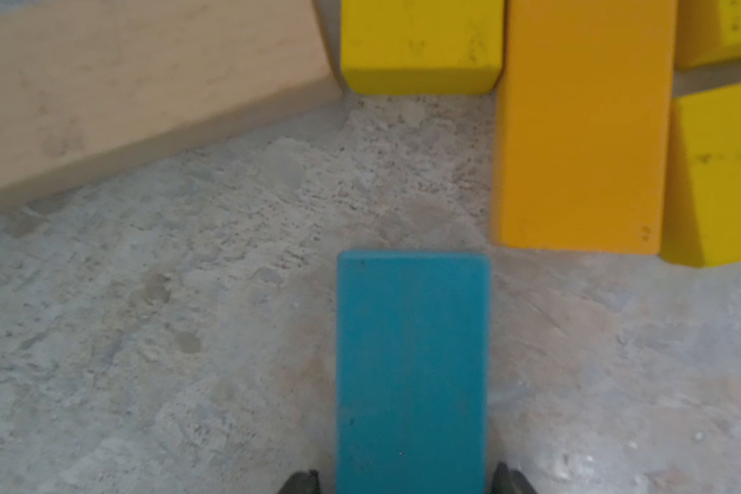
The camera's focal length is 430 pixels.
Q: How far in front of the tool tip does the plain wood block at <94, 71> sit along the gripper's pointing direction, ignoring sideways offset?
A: 21 mm
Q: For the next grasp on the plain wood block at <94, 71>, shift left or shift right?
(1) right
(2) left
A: (2)
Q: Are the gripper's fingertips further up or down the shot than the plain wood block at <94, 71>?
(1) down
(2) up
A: (1)
